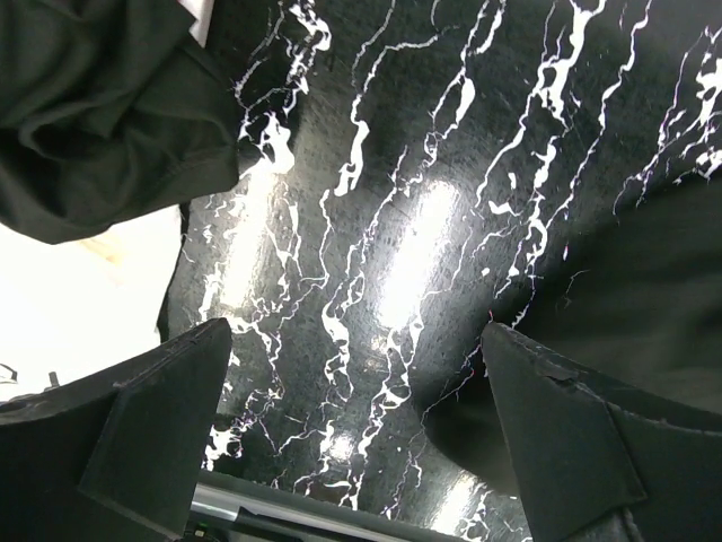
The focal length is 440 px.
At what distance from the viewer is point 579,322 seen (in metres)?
0.341

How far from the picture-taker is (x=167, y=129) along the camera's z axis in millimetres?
207

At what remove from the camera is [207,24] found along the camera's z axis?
0.253m

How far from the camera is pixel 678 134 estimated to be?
29.3cm

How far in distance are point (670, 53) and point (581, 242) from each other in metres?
0.129

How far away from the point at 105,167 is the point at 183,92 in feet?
0.189

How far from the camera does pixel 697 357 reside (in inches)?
13.68

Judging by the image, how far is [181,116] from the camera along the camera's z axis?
0.636ft

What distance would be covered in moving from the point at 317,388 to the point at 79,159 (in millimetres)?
238

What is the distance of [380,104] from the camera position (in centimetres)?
28.9

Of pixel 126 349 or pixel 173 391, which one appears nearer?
pixel 173 391

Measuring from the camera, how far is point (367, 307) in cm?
33.9

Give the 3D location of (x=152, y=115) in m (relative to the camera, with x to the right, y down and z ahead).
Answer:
(-0.097, -0.074, 0.202)

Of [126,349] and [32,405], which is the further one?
[126,349]

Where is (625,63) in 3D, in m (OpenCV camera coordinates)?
(0.168, -0.135, 0.278)

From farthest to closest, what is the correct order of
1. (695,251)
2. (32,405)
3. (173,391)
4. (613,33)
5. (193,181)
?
(695,251)
(613,33)
(193,181)
(173,391)
(32,405)

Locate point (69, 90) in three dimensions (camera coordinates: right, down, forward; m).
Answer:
(-0.122, -0.077, 0.181)

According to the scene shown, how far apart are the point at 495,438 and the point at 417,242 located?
0.626ft

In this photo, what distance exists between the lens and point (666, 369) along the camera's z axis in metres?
0.353

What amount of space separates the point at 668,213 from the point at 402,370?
8.95 inches

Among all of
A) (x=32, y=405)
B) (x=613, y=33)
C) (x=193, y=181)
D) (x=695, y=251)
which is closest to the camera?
(x=32, y=405)

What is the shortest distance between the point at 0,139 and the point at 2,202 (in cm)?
3.0

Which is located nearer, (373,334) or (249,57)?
(249,57)
